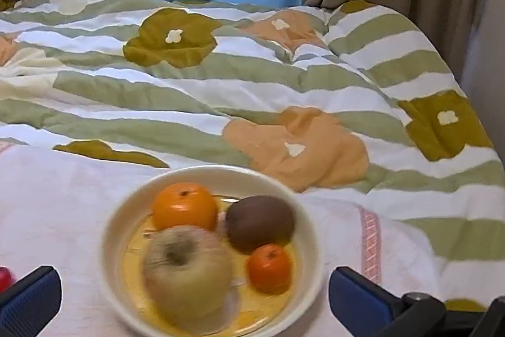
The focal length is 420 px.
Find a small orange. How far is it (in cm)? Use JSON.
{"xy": [271, 268], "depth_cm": 33.7}
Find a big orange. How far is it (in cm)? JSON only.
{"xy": [184, 205], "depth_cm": 36.7}
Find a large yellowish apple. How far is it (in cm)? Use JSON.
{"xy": [186, 275], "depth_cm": 29.7}
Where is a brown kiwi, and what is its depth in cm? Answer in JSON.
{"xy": [260, 222], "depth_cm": 36.8}
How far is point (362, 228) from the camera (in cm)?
40.1
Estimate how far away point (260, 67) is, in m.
0.896
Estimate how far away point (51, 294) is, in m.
0.116
